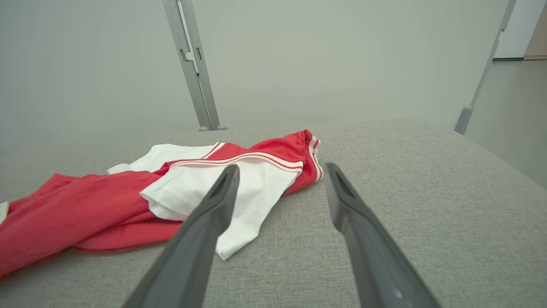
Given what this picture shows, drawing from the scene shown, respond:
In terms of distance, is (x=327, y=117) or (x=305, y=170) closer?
(x=305, y=170)

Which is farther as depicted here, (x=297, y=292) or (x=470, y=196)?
(x=470, y=196)

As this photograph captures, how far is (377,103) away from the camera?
0.752 m

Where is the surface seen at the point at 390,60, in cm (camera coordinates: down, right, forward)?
(-30.5, 38.2, 67.6)

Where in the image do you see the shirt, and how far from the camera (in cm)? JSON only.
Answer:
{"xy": [86, 214], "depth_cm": 19.4}

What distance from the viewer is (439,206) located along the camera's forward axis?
23.2cm

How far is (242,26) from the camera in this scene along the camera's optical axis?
2.010 feet

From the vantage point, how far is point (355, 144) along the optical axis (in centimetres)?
35.0

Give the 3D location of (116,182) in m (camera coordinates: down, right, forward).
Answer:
(0.031, -0.170, 0.226)

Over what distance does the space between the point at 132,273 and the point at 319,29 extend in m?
0.699

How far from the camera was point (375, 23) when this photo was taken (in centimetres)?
62.0

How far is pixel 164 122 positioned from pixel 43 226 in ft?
2.104

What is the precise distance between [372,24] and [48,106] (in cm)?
112.5

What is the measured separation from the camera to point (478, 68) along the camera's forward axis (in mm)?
696

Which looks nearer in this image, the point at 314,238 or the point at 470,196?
the point at 314,238

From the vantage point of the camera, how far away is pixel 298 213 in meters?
0.231

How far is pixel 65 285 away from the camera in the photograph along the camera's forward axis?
181mm

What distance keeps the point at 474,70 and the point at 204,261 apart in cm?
101.1
